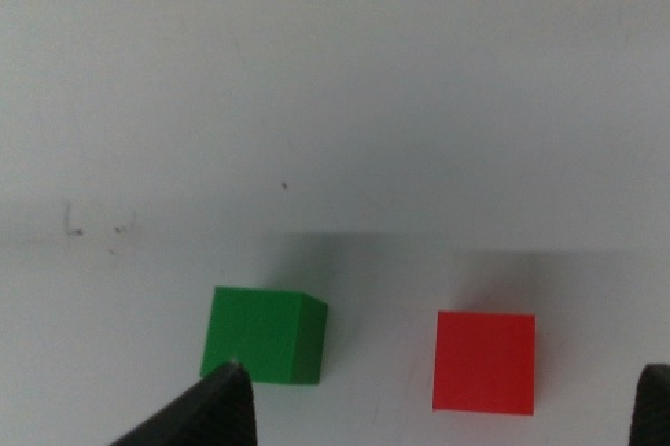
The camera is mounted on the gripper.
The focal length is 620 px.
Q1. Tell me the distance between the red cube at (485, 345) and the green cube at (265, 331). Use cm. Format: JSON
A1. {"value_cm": 11}

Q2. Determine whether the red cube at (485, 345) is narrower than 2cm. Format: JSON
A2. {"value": false}

